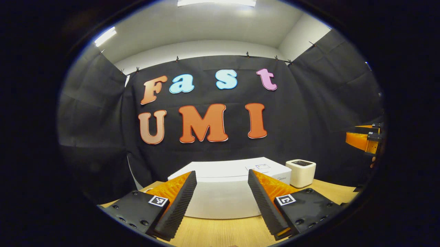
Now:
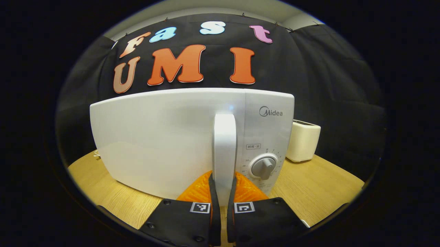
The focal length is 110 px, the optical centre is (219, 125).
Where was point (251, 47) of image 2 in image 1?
[261, 100]
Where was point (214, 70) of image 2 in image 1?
[235, 128]
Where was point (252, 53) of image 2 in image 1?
[262, 106]
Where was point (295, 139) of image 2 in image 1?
[297, 175]
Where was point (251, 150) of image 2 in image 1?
hidden
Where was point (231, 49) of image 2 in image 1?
[246, 106]
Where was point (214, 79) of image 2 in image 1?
[236, 137]
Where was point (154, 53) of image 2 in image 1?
[180, 110]
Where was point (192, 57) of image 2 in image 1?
[216, 118]
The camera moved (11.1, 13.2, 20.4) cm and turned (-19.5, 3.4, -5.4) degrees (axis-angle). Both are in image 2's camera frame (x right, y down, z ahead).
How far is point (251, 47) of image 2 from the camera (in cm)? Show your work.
Match in image 1: (261, 100)
Lens distortion: too large to triangulate
Depth by eye ≈ 52.9 cm
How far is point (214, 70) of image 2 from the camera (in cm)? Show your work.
Match in image 1: (235, 128)
Lens distortion: too large to triangulate
Depth by eye ≈ 56.0 cm
